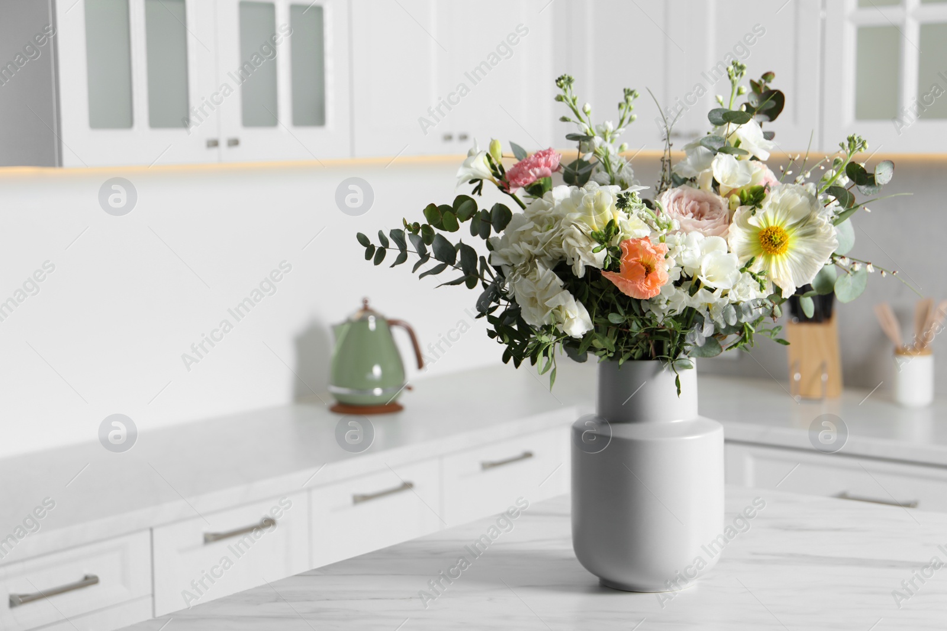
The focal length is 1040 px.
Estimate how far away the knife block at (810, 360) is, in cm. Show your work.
Opposite edges: (811, 323), (817, 399)
Physical size ~ 21.7 cm
Apparent size = sqrt((817 - 811)**2 + (399 - 323)**2) = 76 px
Depth = focal length * physical size / apparent size = 1040 * 21.7 / 76 = 296.9 cm
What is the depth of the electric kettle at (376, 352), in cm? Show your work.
Opposite edges: (365, 298), (365, 414)
Physical size ~ 30.4 cm
Apparent size = 414 - 298 = 116 px
Depth = focal length * physical size / apparent size = 1040 * 30.4 / 116 = 272.6 cm
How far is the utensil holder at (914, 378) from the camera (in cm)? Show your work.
Opposite edges: (913, 354), (913, 407)
Physical size ~ 14.4 cm
Apparent size = 407 - 354 = 53 px
Depth = focal length * physical size / apparent size = 1040 * 14.4 / 53 = 282.6 cm
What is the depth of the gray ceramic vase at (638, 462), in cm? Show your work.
Opposite edges: (648, 361), (647, 592)
Physical size ~ 27.3 cm
Apparent size = sqrt((648 - 647)**2 + (592 - 361)**2) = 231 px
Depth = focal length * physical size / apparent size = 1040 * 27.3 / 231 = 122.9 cm
